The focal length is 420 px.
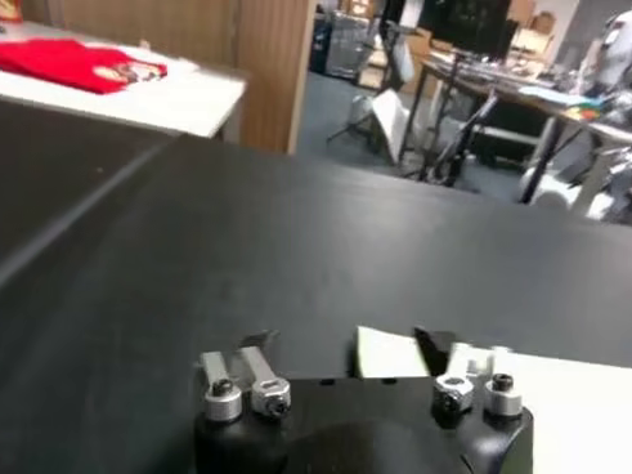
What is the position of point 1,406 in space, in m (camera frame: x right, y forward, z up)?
(-0.155, 0.213, -0.083)

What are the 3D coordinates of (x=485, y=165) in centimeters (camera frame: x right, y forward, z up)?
(152.7, 372.8, 64.0)

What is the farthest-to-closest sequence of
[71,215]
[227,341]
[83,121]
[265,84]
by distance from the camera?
[265,84]
[83,121]
[71,215]
[227,341]

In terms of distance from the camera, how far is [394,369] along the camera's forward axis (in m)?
0.273

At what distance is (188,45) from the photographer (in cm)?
127.2

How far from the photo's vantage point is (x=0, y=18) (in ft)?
3.286

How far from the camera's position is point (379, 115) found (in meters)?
3.107

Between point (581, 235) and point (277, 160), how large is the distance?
415mm

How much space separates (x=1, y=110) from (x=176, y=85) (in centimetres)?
33.2

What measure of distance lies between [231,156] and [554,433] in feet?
1.475

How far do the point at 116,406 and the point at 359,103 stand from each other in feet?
13.060

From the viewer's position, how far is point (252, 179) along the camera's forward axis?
497 millimetres

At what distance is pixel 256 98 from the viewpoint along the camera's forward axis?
1.172m

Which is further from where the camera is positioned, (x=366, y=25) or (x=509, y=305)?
(x=366, y=25)

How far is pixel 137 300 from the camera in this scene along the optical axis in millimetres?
293

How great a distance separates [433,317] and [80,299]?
0.258 metres

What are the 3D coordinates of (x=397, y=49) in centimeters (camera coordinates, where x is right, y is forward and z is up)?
(68.6, 353.0, 157.5)

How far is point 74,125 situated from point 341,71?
6.010 m

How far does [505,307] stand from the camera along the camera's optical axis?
1.211 ft

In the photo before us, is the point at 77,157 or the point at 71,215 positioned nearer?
the point at 71,215

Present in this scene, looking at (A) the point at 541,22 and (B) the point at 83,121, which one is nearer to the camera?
(B) the point at 83,121

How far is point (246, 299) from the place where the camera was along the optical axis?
12.42 inches

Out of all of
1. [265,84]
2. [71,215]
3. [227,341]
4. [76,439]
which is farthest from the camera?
[265,84]
